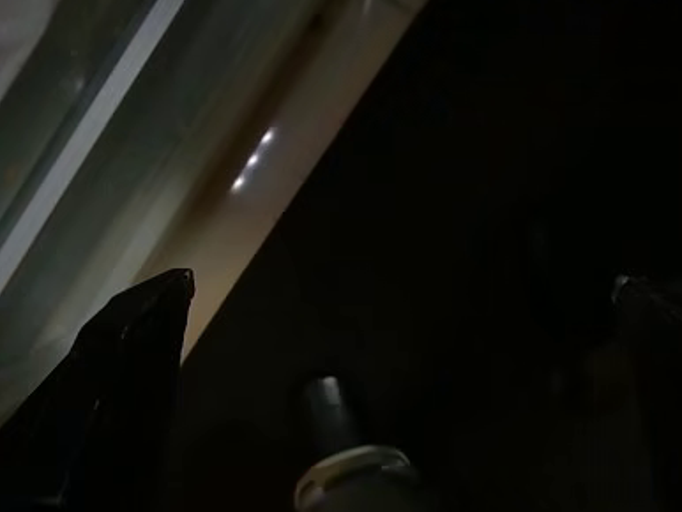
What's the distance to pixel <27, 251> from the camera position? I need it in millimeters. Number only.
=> 348
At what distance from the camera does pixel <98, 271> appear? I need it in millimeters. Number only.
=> 532
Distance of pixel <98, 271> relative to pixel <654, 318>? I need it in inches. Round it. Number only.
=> 19
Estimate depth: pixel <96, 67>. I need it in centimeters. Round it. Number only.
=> 34
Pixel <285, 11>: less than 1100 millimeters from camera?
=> yes
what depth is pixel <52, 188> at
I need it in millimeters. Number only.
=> 338
